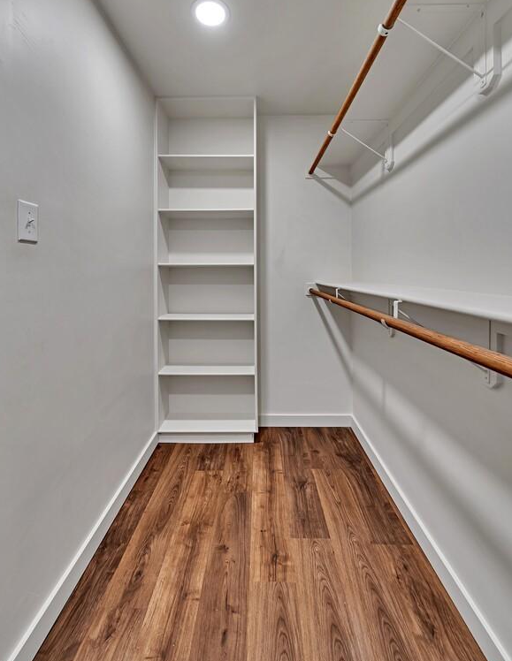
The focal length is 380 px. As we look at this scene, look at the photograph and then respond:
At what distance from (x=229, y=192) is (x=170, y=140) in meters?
0.53

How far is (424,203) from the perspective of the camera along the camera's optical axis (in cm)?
153

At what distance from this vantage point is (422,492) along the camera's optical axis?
5.05 feet

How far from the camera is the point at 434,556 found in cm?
140

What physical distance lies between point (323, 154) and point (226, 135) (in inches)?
32.6

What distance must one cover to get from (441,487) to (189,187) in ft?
7.55

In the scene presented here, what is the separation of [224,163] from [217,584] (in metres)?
2.33

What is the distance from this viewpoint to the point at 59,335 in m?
1.25

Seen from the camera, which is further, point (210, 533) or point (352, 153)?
point (352, 153)

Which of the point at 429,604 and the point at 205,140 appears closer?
the point at 429,604

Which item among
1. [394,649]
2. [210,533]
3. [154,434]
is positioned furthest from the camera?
[154,434]

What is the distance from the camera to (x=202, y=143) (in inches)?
103

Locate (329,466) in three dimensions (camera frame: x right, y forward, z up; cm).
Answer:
(42, 219, -77)

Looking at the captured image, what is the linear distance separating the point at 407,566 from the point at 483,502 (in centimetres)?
49

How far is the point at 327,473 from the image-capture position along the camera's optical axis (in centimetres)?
211

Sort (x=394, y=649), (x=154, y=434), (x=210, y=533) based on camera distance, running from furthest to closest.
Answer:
(x=154, y=434) → (x=210, y=533) → (x=394, y=649)

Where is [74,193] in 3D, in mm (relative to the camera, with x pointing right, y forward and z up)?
(-642, 1353, 487)

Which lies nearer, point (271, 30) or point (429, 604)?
point (429, 604)

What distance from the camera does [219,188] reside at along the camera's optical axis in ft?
8.72

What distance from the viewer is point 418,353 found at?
1.57 meters

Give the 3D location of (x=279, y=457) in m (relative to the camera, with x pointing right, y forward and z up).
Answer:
(0.14, 2.31, -0.76)

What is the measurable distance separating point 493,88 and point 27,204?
1.37 meters

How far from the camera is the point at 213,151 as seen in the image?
104 inches
